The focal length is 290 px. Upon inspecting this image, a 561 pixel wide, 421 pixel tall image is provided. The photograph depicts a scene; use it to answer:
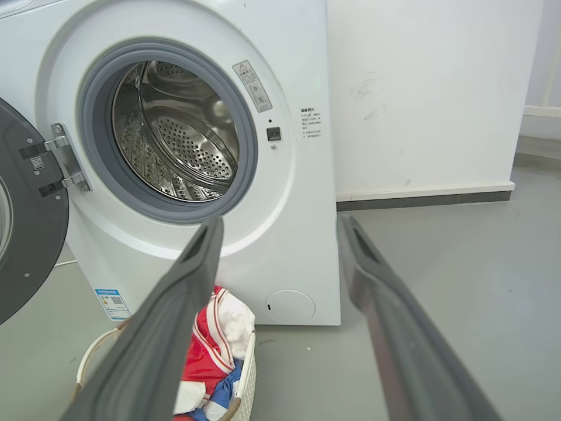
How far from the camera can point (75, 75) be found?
1.575 feet

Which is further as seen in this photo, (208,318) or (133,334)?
(208,318)

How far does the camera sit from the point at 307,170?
0.490 m

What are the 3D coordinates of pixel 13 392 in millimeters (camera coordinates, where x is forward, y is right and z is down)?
(644, -638, 436)

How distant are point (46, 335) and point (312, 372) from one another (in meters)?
0.759

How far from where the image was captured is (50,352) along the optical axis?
0.738 meters

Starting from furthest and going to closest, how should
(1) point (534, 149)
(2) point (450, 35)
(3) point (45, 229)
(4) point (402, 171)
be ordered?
(1) point (534, 149) → (4) point (402, 171) → (2) point (450, 35) → (3) point (45, 229)

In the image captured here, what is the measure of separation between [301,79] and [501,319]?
693 millimetres

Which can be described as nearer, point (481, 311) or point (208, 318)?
point (208, 318)

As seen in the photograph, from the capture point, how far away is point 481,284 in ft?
2.490

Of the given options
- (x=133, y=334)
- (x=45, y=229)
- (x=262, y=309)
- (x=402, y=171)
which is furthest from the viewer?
(x=402, y=171)

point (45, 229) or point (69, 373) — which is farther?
point (69, 373)

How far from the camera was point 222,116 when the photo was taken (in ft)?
2.800

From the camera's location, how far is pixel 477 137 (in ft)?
3.264

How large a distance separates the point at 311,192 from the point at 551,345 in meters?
0.605

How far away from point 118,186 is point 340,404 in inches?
24.13

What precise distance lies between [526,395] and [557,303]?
28.8 centimetres

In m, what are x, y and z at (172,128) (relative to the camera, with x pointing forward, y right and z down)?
(0.894, -0.339, -0.258)

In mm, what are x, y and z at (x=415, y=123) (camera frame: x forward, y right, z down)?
(998, 466, -303)

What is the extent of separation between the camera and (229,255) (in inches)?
23.50

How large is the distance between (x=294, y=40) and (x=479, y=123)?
2.866ft

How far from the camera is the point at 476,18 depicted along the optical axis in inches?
32.70

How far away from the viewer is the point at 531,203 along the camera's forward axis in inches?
41.39
